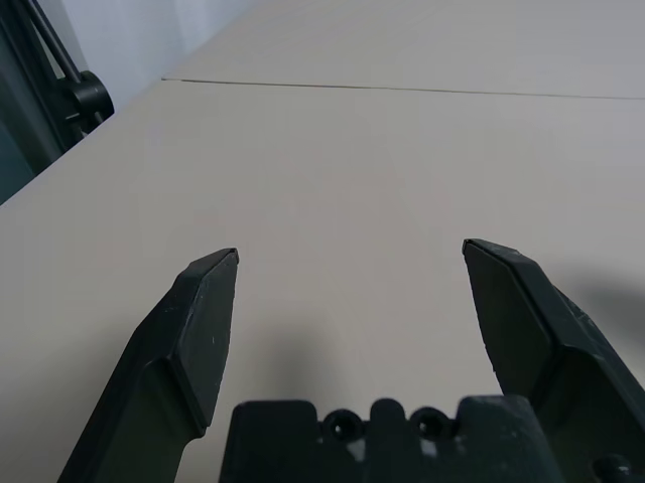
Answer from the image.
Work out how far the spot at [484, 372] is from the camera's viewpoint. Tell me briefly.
The camera sees the spot at [484, 372] at a depth of 18 cm.
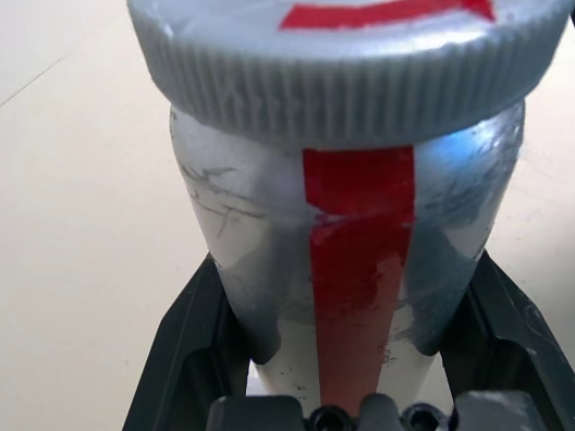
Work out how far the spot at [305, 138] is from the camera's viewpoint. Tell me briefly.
The camera sees the spot at [305, 138] at a depth of 5 cm.
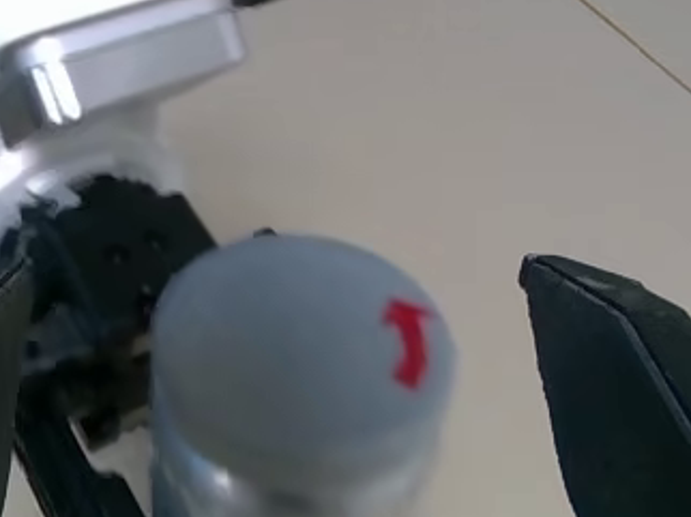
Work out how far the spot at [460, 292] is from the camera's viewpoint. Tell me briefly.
The camera sees the spot at [460, 292] at a depth of 46 cm.
